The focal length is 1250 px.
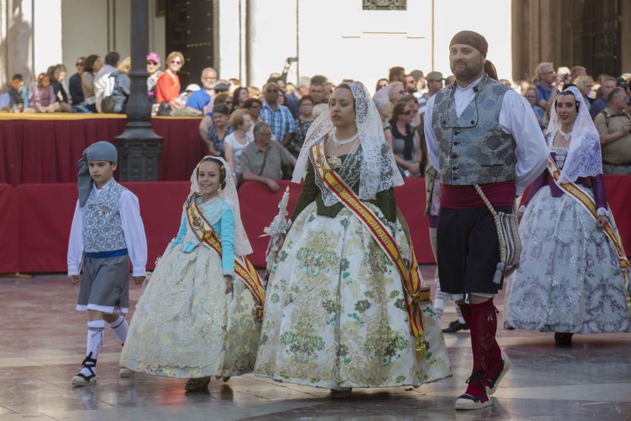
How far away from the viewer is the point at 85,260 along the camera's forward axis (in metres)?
7.90

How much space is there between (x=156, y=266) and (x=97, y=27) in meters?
24.7

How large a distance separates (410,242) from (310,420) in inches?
51.9

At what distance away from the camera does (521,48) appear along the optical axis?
83.7 feet

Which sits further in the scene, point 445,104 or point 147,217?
point 147,217

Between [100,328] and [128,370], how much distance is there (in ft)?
1.02

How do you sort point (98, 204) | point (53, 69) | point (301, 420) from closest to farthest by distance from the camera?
point (301, 420)
point (98, 204)
point (53, 69)

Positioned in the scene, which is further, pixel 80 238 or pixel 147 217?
pixel 147 217

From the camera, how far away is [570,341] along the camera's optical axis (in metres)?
9.29

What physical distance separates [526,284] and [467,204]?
2.54 meters

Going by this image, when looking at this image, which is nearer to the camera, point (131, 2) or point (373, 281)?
point (373, 281)

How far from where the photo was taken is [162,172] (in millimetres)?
15219

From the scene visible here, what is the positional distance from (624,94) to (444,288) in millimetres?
7346

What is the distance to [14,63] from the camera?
2412 cm

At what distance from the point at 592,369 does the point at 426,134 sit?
2063mm

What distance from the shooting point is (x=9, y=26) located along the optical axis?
24266 millimetres

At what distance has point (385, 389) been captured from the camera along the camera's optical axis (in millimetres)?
7445

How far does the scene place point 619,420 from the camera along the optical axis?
6410 millimetres

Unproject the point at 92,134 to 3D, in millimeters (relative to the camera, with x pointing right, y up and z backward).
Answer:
(-2589, 886, -14523)

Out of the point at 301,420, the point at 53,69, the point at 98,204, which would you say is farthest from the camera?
the point at 53,69

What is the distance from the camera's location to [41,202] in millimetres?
13086

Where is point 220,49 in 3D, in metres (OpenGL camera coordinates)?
(-1.70, 2.87, -22.34)

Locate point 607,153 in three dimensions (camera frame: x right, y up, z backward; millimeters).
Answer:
(3325, 654, -14258)
